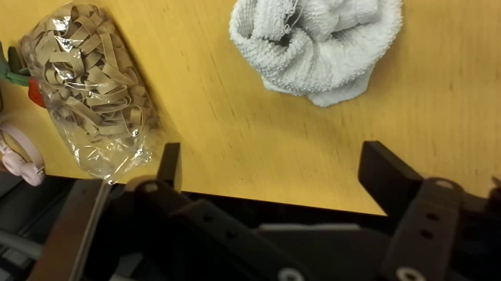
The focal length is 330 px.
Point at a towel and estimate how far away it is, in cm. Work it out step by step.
Location: (315, 19)
Edge pixels: (229, 32), (397, 32)
Size in the image = 397 − 229 = 168 px
Physical size ≈ 13.6 cm
Distance from the camera = focal length × physical size ÷ size in the image = 330 × 13.6 ÷ 168 = 26.7 cm
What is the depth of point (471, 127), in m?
0.301
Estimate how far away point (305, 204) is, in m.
0.468
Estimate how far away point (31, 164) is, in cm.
88.1
